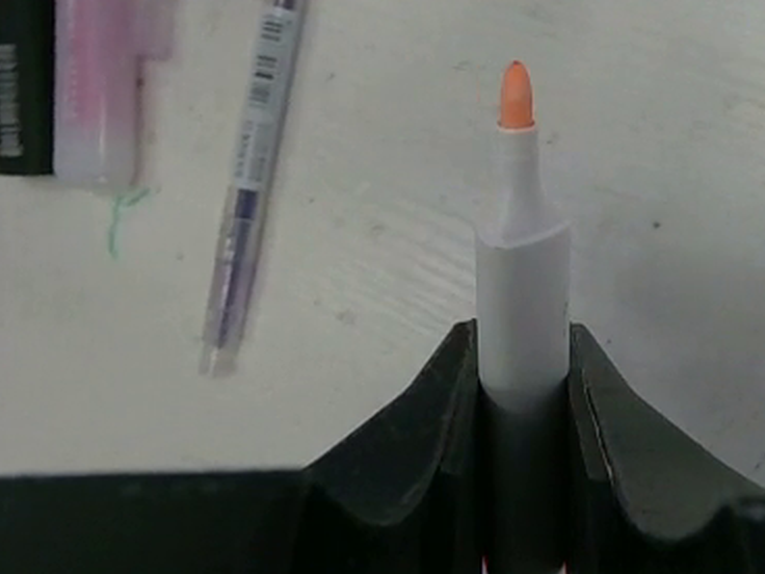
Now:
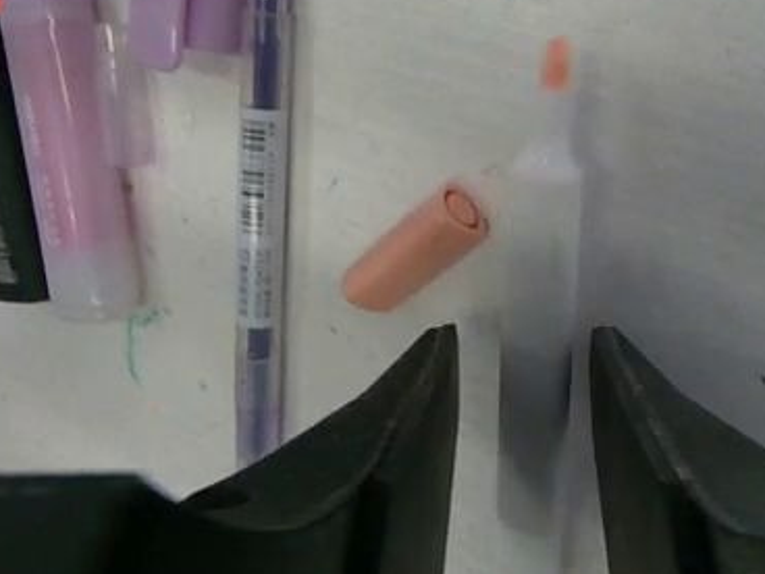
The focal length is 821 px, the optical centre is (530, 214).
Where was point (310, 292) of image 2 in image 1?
[296, 167]
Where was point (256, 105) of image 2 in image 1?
[280, 3]
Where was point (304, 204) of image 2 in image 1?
[302, 94]
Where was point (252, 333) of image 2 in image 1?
[241, 194]
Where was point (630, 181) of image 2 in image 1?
[569, 74]
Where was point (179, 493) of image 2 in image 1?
[138, 360]
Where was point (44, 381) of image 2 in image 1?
[17, 261]
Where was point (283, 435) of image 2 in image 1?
[250, 297]
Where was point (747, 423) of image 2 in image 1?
[642, 259]
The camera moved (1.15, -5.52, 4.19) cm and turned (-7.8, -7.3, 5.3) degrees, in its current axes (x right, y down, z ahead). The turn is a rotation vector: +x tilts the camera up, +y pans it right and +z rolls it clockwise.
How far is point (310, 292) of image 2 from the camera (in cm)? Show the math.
In image 1: (296, 167)
Lens distortion: small
Corrected for the turn = (296, 167) rotated by (7.8, 7.3, -5.3) degrees = (395, 73)
Parallax in y = 73 − 292 = -219 px
Pixels from centre = 73 − 214 = -141 px
Depth = (focal length × move down − pixels from centre × move ahead) / parallax = (821 × (-5.52) − (-141) × 4.19) / (-219) = (-4531.92 − (-590.79)) / (-219) = -3941.13 / (-219) = 18.0 cm
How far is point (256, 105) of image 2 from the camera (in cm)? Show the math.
In image 1: (280, 3)
Lens distortion: small
Corrected for the turn = (280, 3) rotated by (7.8, 7.3, -5.3) degrees = (359, -92)
Parallax in y = -92 − 105 = -197 px
Pixels from centre = -92 − 214 = -306 px
Depth = (focal length × move down − pixels from centre × move ahead) / parallax = (821 × (-5.52) − (-306) × 4.19) / (-197) = (-4531.92 − (-1282.14)) / (-197) = -3249.78 / (-197) = 16.5 cm
